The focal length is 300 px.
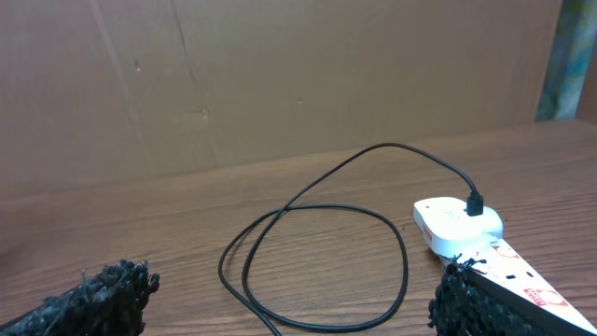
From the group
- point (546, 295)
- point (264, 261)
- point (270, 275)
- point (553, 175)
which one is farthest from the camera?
point (553, 175)

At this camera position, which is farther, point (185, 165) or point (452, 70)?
point (185, 165)

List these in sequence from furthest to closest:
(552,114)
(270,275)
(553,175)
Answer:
(552,114)
(553,175)
(270,275)

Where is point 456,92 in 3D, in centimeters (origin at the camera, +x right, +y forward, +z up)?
(31.3, 58.7, 14.4)

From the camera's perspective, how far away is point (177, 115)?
603 millimetres

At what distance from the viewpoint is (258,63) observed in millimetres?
564

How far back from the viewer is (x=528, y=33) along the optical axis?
1.769 feet

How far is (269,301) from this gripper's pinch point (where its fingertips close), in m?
0.248

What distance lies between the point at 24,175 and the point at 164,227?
0.434 m

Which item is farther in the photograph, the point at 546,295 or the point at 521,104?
the point at 521,104

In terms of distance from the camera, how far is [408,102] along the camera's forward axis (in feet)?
1.951

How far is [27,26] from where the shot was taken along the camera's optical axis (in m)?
0.534

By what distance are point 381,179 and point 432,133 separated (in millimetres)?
202

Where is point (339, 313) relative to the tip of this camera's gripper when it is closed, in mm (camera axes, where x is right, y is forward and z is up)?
(42, 197, -107)

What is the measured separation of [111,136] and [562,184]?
30.76 inches

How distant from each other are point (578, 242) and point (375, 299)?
229 millimetres

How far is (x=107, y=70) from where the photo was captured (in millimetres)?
566

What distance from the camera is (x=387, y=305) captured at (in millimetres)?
291

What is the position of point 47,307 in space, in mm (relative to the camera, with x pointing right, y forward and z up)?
(-51, 62, -29)

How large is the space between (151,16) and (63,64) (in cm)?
19.6

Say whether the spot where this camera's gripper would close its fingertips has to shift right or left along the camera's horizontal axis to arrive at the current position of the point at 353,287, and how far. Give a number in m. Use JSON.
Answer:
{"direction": "right", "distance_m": 0.060}

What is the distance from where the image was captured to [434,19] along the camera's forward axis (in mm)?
531

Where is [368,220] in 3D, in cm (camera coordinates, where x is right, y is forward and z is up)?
(9.9, 41.2, -7.3)

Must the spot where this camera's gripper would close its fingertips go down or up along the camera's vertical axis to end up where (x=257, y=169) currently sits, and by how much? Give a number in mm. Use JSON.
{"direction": "up", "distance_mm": 29}

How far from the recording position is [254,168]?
0.620 metres

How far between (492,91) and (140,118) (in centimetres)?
69.8

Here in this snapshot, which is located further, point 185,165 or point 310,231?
point 185,165
